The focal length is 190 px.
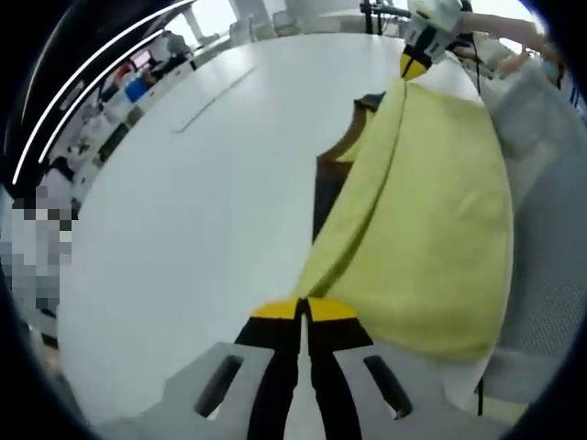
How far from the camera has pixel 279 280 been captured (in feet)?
0.504

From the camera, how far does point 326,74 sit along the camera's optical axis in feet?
1.009

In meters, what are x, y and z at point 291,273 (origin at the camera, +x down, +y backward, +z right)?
(0.047, -0.154, -0.008)

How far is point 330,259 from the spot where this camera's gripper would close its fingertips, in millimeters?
34

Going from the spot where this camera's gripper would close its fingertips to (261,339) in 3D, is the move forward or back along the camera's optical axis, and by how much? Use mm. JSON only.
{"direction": "back", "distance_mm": 56}

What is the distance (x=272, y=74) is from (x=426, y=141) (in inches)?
14.38

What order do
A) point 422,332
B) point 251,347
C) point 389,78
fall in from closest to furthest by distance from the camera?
point 251,347, point 422,332, point 389,78

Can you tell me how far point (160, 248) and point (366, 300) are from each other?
239 millimetres

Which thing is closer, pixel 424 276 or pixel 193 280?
pixel 424 276

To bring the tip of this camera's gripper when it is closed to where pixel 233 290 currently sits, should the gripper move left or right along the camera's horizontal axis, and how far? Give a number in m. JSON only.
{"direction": "left", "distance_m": 0.058}

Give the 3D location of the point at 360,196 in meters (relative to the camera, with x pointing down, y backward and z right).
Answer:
(-0.017, -0.164, 0.052)

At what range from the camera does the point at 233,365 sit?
0.053 m

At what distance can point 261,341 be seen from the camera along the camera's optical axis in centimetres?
6.7

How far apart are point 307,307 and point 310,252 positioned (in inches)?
1.93

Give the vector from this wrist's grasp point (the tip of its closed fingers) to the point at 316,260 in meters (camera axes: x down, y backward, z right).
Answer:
(-0.017, -0.016, 0.014)

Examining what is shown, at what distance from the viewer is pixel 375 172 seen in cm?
17.3

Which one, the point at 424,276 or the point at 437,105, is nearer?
the point at 424,276

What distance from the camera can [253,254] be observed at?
0.169 metres

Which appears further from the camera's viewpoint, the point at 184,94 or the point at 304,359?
the point at 184,94

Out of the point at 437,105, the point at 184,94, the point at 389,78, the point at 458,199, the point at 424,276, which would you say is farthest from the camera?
the point at 184,94

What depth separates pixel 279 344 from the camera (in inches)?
2.58

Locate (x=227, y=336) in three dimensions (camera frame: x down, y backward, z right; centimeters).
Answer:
(10.6, -13.7, -6.5)

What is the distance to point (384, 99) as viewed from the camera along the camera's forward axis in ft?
0.749

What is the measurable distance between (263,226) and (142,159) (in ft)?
1.341

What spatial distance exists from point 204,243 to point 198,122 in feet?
0.939

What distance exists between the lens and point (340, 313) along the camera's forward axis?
0.088m

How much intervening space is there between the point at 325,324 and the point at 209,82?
688 millimetres
